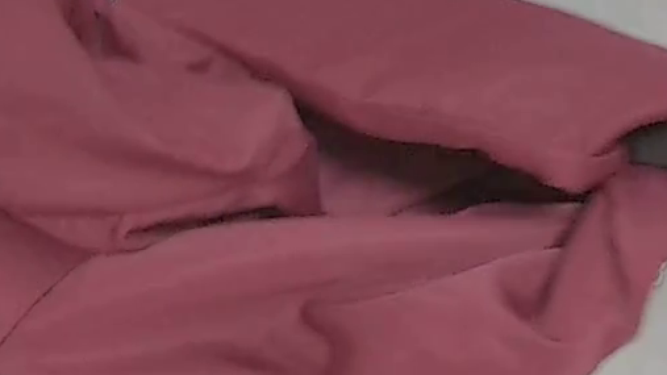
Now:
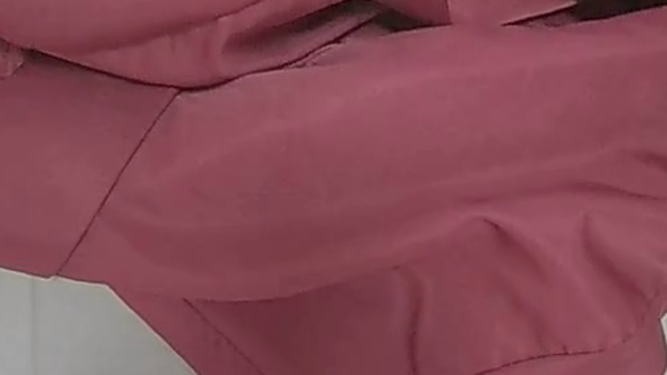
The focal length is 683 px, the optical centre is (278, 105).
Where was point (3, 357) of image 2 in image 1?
out of view
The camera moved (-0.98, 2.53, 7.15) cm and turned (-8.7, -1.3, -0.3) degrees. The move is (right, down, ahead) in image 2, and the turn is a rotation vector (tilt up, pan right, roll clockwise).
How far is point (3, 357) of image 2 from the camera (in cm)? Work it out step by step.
Match in image 1: out of view, so can't triangulate
Estimated depth: about 20.6 cm
